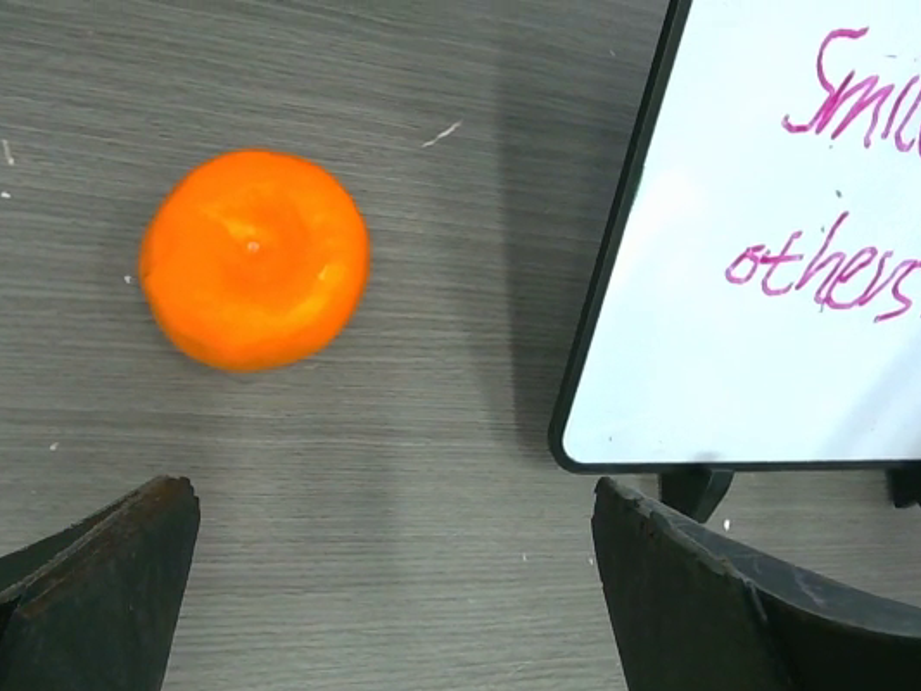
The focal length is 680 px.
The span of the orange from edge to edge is 3.2 in.
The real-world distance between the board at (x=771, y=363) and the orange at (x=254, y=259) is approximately 8.7 in.
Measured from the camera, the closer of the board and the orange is the orange.
